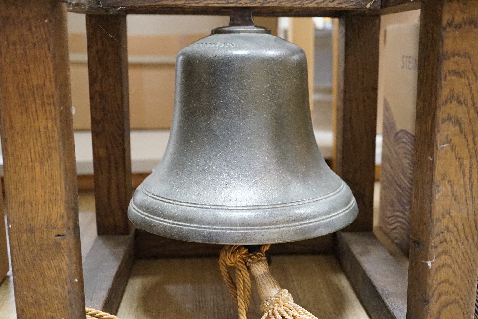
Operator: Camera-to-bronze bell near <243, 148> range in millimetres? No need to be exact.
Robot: 833 mm
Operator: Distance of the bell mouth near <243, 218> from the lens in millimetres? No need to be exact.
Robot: 800 mm
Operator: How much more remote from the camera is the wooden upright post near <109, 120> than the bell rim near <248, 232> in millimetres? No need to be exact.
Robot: 247 mm
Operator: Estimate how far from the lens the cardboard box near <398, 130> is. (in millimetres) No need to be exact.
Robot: 1127 mm
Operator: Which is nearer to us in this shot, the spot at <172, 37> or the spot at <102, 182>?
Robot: The spot at <102, 182>
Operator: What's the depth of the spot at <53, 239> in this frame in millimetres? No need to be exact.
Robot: 749 mm
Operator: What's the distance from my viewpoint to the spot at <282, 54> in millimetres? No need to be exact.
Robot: 838 mm
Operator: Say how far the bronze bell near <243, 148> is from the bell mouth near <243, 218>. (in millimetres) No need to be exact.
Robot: 80 mm
